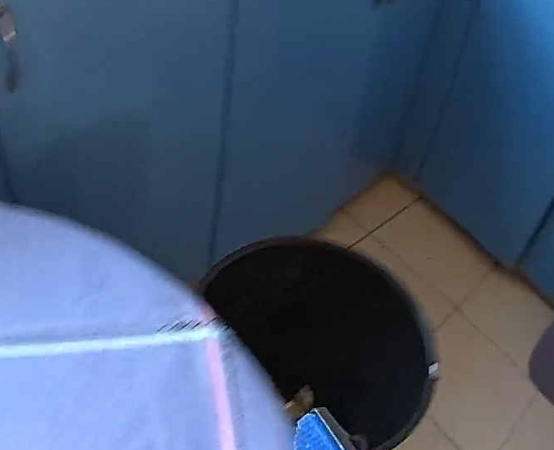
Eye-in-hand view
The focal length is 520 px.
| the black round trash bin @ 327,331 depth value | 21.5 inches |
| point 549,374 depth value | 42.0 inches |
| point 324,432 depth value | 4.3 inches |
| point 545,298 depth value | 51.5 inches |
